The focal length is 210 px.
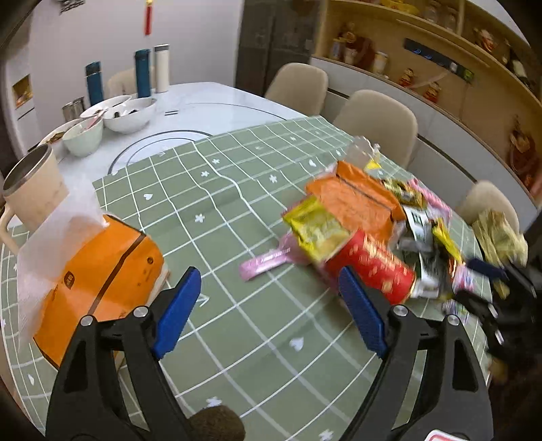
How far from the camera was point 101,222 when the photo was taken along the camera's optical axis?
13.2cm

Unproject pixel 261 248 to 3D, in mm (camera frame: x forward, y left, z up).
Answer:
(244, 9, -38)

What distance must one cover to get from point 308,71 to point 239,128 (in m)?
0.942

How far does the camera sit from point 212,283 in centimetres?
20.5

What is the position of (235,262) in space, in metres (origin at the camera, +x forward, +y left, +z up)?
(0.227, 0.037, -0.051)

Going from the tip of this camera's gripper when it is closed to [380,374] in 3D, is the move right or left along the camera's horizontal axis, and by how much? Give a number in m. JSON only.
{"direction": "right", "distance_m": 0.034}

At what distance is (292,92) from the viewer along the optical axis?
3.712 feet

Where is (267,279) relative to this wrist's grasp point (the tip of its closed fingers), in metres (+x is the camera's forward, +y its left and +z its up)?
(0.086, 0.002, -0.033)

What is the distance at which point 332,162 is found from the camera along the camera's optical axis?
1.336 ft

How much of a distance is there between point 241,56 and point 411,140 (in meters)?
1.584

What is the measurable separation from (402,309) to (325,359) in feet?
0.456

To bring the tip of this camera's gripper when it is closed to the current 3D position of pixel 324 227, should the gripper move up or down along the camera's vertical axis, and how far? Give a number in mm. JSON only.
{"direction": "up", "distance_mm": 22}

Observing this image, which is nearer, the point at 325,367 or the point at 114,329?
the point at 114,329

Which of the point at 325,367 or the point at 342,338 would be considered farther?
the point at 342,338

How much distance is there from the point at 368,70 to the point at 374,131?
0.617 metres

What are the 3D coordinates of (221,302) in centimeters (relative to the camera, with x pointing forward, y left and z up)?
(19.2, 4.8, -8.6)

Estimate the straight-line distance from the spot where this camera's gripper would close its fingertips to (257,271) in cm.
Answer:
9.0

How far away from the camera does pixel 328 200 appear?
271 mm

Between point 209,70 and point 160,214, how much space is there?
1822 mm

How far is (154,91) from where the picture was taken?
694 mm

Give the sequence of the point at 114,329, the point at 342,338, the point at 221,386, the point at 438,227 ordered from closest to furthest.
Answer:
the point at 114,329, the point at 221,386, the point at 342,338, the point at 438,227

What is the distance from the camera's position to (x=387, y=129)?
808mm

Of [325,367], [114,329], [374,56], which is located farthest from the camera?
[374,56]

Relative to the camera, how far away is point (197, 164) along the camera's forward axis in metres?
0.339

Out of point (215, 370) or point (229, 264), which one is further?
point (229, 264)

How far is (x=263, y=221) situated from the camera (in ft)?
0.896

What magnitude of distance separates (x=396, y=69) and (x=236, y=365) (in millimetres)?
1559
